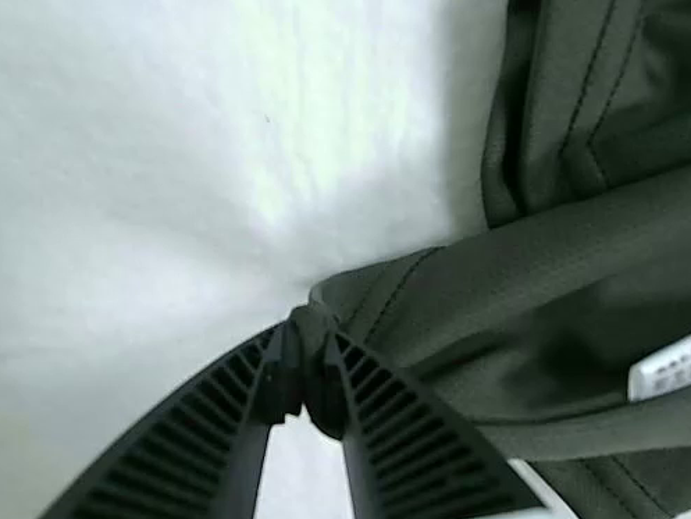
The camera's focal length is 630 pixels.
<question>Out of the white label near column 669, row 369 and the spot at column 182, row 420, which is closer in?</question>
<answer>The spot at column 182, row 420 is closer to the camera.</answer>
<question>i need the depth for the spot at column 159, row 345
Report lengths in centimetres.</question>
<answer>Roughly 16.1cm from the viewpoint.</answer>
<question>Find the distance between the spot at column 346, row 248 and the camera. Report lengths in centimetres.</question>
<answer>I'd estimate 15.1cm.</answer>
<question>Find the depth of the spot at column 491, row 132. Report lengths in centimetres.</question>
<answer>I'd estimate 13.6cm.</answer>
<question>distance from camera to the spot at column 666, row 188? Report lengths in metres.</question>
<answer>I'd estimate 0.125m.</answer>
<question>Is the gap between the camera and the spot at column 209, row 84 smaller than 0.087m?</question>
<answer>nope</answer>
